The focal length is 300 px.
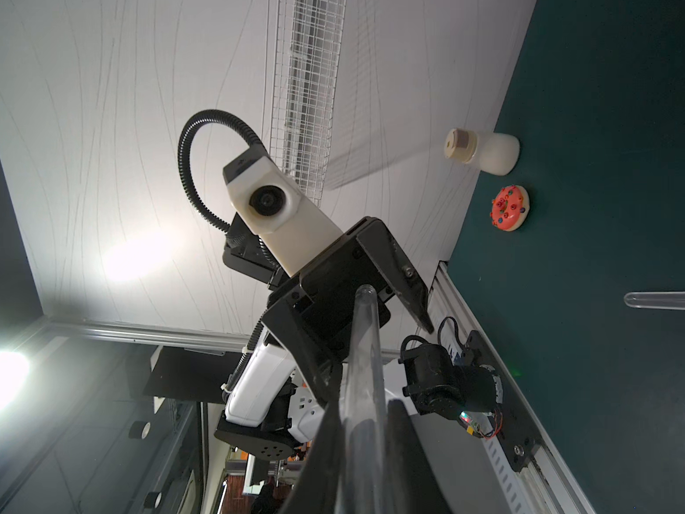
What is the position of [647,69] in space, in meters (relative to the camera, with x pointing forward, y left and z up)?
(0.280, -0.317, 0.181)

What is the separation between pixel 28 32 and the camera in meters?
0.520

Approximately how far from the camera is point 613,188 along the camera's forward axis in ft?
0.992

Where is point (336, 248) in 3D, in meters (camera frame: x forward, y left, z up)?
(0.206, 0.003, 0.006)

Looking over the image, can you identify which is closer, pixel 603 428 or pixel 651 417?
pixel 651 417

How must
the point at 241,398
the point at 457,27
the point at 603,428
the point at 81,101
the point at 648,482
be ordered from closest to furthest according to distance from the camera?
the point at 648,482
the point at 603,428
the point at 241,398
the point at 457,27
the point at 81,101

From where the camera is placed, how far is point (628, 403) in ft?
0.866

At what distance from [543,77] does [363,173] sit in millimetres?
331

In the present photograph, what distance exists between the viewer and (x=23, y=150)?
23.79 inches

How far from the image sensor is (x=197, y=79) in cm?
54.5

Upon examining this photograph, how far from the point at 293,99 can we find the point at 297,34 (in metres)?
0.093

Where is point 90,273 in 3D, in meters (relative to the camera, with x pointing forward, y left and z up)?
(0.721, 0.577, -0.035)

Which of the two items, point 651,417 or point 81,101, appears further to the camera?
point 81,101

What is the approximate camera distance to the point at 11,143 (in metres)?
0.600

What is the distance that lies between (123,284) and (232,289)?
0.251 metres

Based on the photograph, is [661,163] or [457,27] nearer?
[661,163]

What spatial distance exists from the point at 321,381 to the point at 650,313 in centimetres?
30.5

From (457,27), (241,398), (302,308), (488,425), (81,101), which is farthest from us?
(81,101)

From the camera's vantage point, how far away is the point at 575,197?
34.9 centimetres

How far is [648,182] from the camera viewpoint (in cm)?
26.8

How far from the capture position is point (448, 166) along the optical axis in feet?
1.950

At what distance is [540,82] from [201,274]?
0.757 m

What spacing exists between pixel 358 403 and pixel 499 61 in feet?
2.098
